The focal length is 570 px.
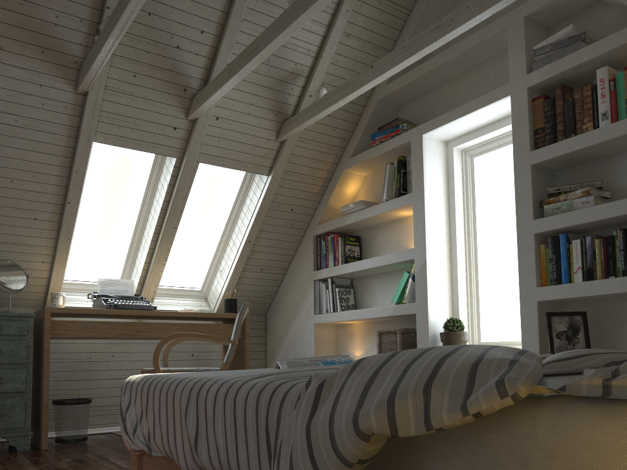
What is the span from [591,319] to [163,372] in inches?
81.9

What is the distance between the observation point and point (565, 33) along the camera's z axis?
270 cm

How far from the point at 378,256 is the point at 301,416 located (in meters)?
2.87

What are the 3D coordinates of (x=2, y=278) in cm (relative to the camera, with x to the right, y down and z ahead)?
(-175, 25, 322)

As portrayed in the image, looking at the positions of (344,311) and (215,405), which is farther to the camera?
(344,311)

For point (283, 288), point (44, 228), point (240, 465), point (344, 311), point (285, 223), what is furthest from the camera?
point (283, 288)

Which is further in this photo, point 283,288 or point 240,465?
point 283,288

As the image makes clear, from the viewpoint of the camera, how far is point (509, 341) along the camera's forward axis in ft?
10.1

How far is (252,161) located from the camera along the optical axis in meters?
3.76

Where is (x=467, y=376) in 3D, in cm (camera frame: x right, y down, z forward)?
(18, 17, 66)

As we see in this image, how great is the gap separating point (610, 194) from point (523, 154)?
0.44 m

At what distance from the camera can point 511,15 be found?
9.83 feet

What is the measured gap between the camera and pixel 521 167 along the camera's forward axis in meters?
2.82

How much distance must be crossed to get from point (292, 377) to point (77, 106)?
8.41 ft

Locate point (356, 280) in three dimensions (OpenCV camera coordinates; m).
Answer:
(0.31, 0.32, 4.07)

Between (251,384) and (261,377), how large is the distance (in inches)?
2.2

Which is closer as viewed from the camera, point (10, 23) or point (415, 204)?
point (10, 23)

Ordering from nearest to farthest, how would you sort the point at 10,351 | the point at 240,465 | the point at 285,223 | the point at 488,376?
the point at 488,376 < the point at 240,465 < the point at 10,351 < the point at 285,223

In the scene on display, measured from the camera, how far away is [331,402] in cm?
73

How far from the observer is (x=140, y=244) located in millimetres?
3953

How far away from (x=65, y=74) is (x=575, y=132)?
2.48 meters

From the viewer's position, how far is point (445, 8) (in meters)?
3.61

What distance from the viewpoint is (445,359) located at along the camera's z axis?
0.74 meters
